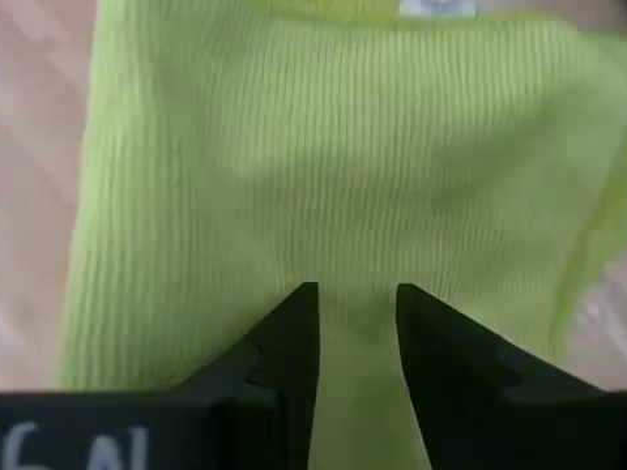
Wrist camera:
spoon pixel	Not in frame.
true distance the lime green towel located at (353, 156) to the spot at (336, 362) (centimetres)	6.2
